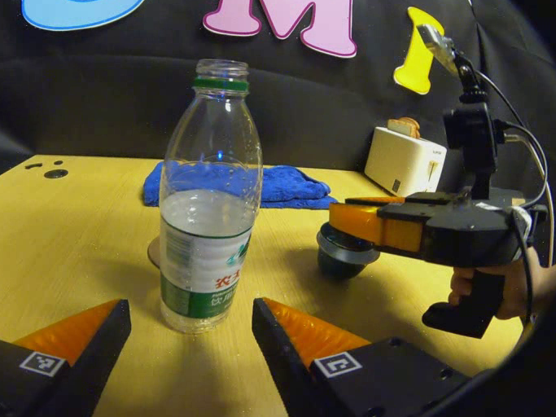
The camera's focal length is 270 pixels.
Q1. The point at (329, 143) is it farther from camera than the point at (213, 200)? Answer yes or no.
A1. yes

Q2. Say the depth of the point at (377, 167). In metres, please.
A2. 0.684 metres

Q3. the depth at the point at (352, 70) (metres)?
A3. 0.540 metres

Q4. What's the depth to the point at (24, 124) (metres)?
A4. 0.340 metres

Q5. How far is the point at (335, 93) from where the picture was taken (metres)?
A5. 0.566 metres

Q6. If you measured straight from the point at (335, 93) to the point at (24, 124) with a ruler, what would you get (metres)?
A6. 0.747 metres

Q7. If you measured straight from the point at (213, 200) to the point at (329, 143) with a ruler, what would you get (metres)?
A7. 0.577 metres

